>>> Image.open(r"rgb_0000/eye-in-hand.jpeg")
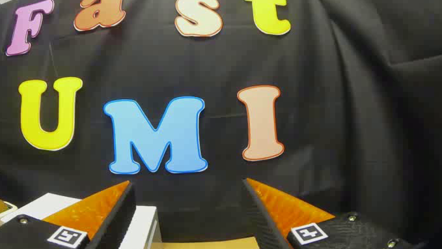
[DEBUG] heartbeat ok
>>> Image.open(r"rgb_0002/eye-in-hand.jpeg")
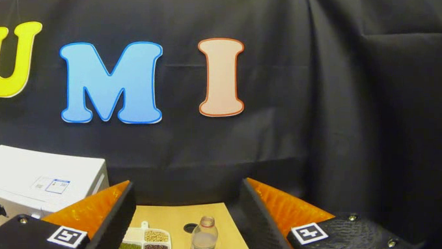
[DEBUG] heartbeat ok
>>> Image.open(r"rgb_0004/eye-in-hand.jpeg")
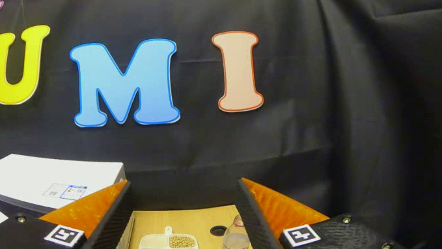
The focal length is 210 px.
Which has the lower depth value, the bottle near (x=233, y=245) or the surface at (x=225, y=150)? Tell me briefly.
The bottle near (x=233, y=245).
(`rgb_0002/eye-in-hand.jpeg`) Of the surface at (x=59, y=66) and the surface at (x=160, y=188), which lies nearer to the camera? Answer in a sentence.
The surface at (x=59, y=66) is closest.
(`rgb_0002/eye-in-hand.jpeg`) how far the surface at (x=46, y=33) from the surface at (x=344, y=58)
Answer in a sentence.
That's roughly 1097mm.
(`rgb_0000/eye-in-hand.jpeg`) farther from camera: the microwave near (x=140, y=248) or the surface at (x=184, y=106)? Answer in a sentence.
The surface at (x=184, y=106) is further.
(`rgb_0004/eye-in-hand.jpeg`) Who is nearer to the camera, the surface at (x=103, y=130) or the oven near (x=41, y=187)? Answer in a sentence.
The closer one is the oven near (x=41, y=187).
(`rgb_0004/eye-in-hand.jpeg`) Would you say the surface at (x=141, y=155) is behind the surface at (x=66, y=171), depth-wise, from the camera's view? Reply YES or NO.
YES.
